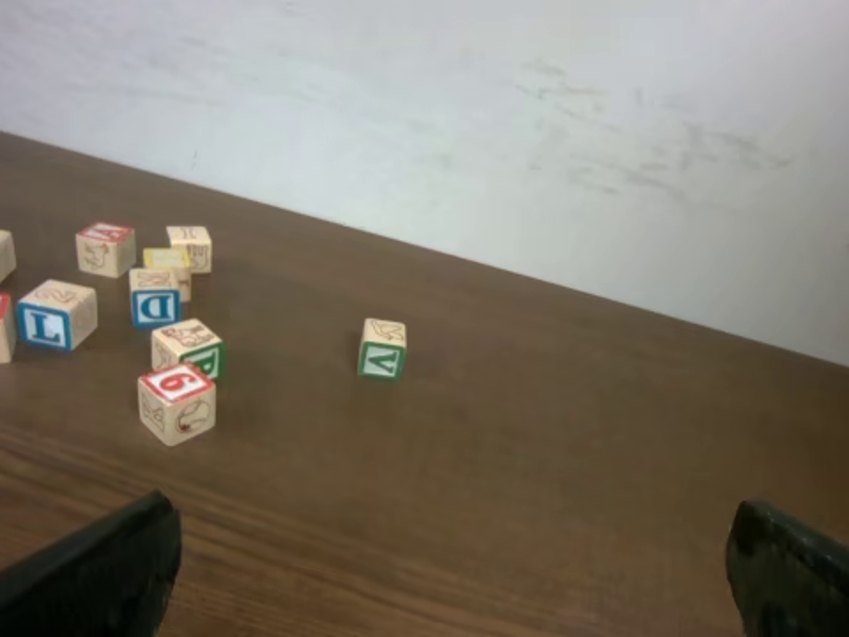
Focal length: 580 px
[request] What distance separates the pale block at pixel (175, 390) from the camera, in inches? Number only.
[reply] 12.1
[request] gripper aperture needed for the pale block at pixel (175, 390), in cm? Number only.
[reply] 4.3
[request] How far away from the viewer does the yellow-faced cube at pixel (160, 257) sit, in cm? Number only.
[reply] 42.0
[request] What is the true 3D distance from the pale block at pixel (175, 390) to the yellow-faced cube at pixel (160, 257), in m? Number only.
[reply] 0.155
